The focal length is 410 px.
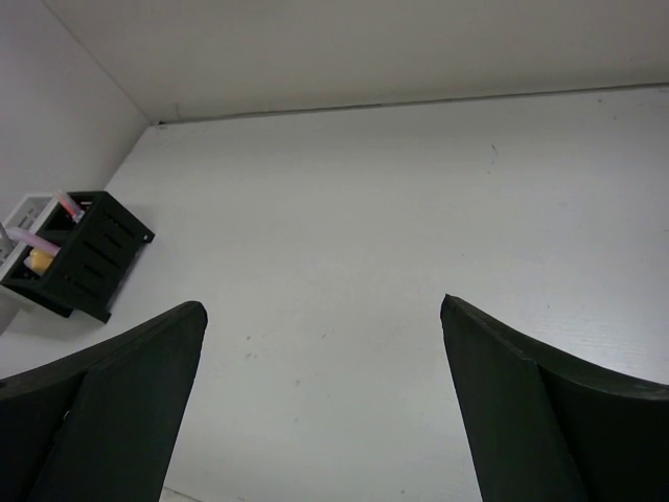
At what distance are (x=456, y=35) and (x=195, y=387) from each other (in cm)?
67.2

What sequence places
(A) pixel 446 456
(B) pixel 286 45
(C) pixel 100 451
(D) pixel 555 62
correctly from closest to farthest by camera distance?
1. (C) pixel 100 451
2. (A) pixel 446 456
3. (D) pixel 555 62
4. (B) pixel 286 45

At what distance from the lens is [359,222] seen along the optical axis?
0.650 m

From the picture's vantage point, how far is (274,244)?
680mm

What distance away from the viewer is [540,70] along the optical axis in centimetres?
66.8

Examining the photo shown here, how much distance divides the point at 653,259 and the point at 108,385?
1.892 feet

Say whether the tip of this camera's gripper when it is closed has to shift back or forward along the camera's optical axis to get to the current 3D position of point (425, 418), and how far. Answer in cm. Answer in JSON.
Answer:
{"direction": "forward", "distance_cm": 31.4}

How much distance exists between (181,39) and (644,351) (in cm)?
92.1

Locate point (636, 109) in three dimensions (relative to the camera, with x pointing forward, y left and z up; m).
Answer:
(0.606, -0.445, 0.215)

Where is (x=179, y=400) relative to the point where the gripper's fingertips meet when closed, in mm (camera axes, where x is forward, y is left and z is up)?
(-24, 43, -25)

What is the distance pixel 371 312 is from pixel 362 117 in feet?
1.356

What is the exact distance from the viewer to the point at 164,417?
0.376 feet

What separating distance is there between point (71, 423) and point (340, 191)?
0.641 meters

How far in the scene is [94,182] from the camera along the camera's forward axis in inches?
37.63

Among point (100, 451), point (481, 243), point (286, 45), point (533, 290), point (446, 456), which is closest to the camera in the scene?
point (100, 451)

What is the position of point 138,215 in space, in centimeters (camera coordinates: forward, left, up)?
(84.1, 40.5, 7.8)

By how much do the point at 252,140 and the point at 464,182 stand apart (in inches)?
18.01

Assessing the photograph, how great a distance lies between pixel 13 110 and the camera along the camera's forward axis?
2.636ft

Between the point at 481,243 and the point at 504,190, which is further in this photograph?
the point at 504,190

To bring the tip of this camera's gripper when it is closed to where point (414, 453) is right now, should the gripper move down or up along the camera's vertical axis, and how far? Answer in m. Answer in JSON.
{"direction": "down", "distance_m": 0.198}

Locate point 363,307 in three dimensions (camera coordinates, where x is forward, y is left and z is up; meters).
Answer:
(0.565, -0.037, -0.074)

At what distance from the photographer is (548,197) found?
57.1cm

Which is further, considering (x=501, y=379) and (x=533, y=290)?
(x=533, y=290)

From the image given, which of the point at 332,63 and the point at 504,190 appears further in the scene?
the point at 332,63

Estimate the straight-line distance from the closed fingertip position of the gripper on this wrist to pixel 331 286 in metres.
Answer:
0.452

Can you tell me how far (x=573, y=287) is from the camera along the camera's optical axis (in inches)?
19.37

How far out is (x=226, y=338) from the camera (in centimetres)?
60.8
